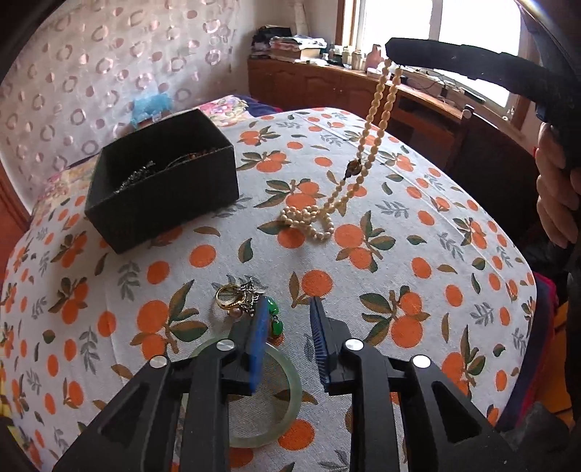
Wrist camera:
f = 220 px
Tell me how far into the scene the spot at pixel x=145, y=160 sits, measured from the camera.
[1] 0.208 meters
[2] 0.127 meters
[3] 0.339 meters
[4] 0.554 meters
[1]
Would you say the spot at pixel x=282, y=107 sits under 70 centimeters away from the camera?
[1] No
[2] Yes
[1]
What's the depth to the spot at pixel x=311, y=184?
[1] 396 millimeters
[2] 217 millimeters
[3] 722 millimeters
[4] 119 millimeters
[2]
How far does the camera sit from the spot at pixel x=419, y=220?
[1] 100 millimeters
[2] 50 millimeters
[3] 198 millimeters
[3]
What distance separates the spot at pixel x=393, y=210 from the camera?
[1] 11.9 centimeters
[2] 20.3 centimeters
[2]
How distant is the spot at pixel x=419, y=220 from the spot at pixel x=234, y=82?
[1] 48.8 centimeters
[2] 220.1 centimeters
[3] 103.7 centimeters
[2]
